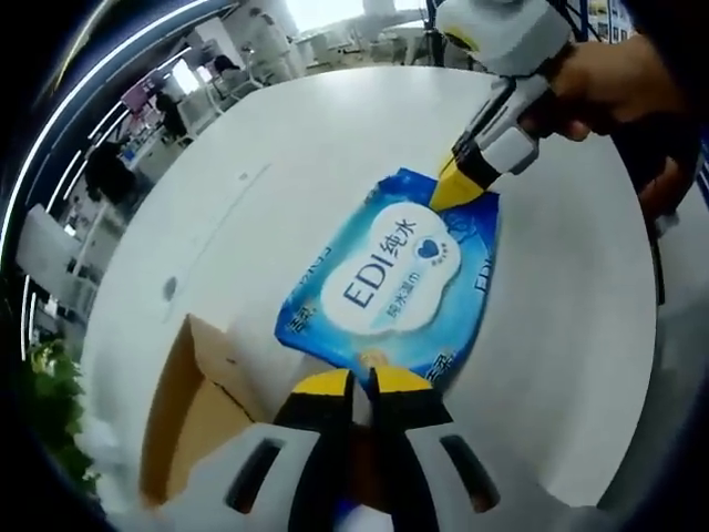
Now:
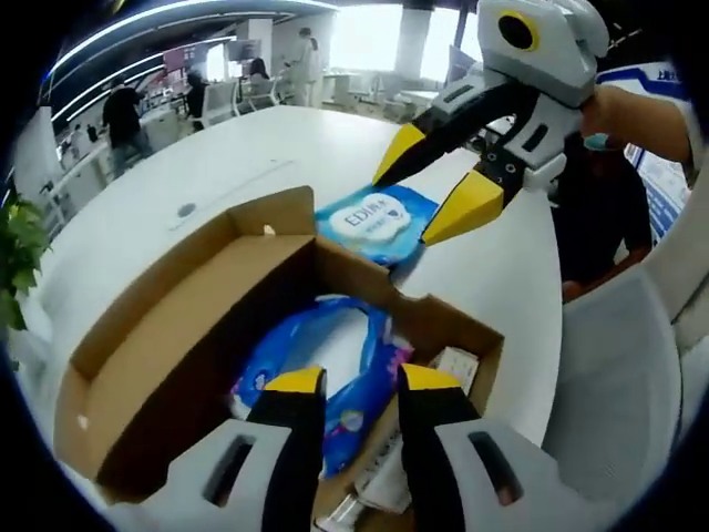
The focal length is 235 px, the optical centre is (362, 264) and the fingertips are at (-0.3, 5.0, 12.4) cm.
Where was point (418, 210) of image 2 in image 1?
[468, 223]
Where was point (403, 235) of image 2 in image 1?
[453, 295]
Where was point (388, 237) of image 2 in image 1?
[429, 316]
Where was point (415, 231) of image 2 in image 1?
[472, 277]
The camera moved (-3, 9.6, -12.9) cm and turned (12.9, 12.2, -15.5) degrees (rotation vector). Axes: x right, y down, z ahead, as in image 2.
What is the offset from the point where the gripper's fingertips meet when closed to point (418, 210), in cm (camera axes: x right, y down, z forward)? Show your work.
In image 1: (468, 223)
Lens distortion: small
With the camera's turn undone = (468, 223) rotated by (-12.9, -12.2, 15.5) degrees = (412, 298)
Shift in y = 298 − 210 = 88 px
Pixels from centre = 298 − 264 = 34 px
Depth = (focal length × move down − pixels from centre × move ahead) ÷ shift = (235 × 9.6 − 34 × (-12.9)) ÷ 88 = (2256 − (-438.6)) ÷ 88 = 2694.6 ÷ 88 = 30.6 cm
Right of the camera ≈ 7.5 cm
Down from the camera ≈ -7.4 cm
Offset = (right, down, depth) − fingertips = (7.5, -7.4, 30.6) − (-0.3, 5.0, 12.4) = (7.8, -12.4, 18.2) cm
Between the fingers? no
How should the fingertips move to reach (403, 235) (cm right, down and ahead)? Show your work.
In image 1: (453, 295)
Lens distortion: small
With the camera's turn undone = (453, 295) rotated by (-12.9, -12.2, 15.5) degrees = (385, 365)
Shift in y = 365 − 235 = 130 px
Pixels from centre = 365 − 264 = 101 px
Depth = (focal length × move down − pixels from centre × move ahead) ÷ shift = (235 × 9.6 − 101 × (-12.9)) ÷ 130 = (2256 − (-1302.9)) ÷ 130 = 3558.9 ÷ 130 = 27.4 cm
Right of the camera = (x − centre x) × depth ÷ focal length = (403 − 362) × 27.4 ÷ 235 = 4.8 cm
Down from the camera = (y − centre y) × depth ÷ focal length = (235 − 264) × 27.4 ÷ 235 = -3.4 cm
Offset = (right, down, depth) − fingertips = (4.8, -3.4, 27.4) − (-0.3, 5.0, 12.4) = (5.1, -8.4, 15.0) cm
Between the fingers? no
